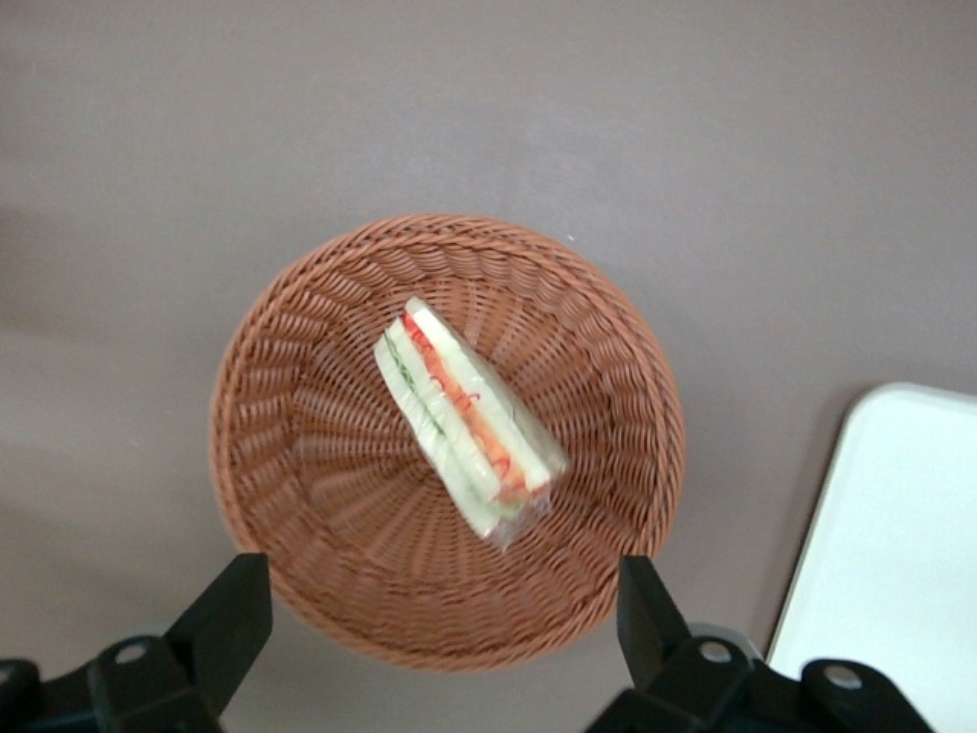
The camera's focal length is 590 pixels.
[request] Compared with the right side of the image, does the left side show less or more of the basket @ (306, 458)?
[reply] More
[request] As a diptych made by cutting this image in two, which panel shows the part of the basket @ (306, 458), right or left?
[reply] Left
